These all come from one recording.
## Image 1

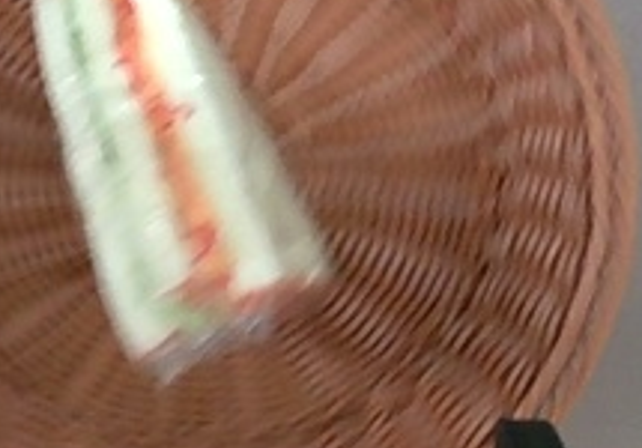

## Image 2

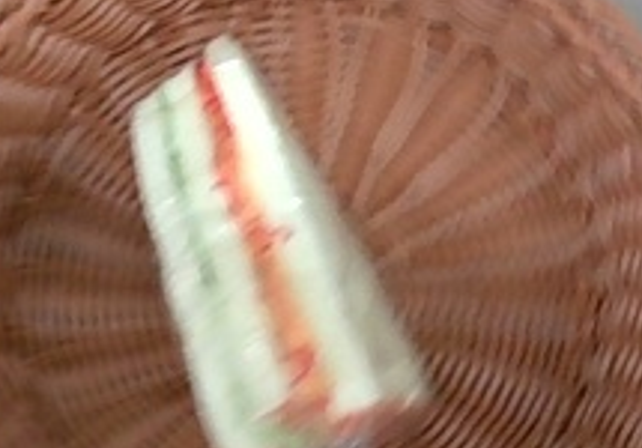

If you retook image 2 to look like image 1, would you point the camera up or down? down
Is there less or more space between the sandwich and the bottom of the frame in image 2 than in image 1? less
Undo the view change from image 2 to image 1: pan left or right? left
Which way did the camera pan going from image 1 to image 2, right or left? left
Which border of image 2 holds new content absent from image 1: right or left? left
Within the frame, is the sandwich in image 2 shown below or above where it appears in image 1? below
